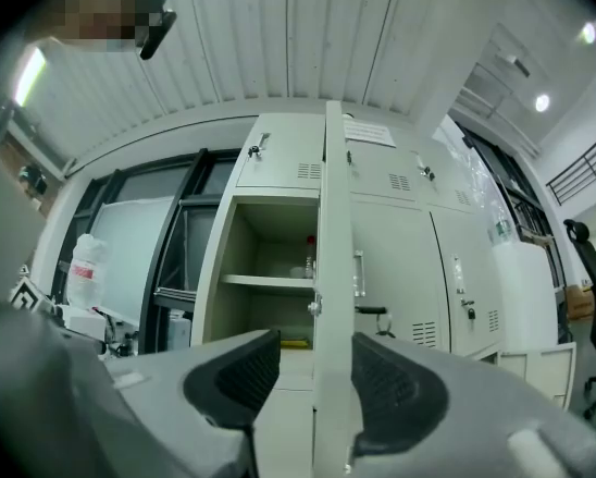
Along the viewing direction, how far away is the surface at (220, 171)? Approx. 173.7 cm
Which is farther away in this picture, the surface at (413, 224) or the surface at (238, 222)? The surface at (238, 222)
Could you estimate how far the surface at (283, 241) is from the camera? Approx. 76.7 cm
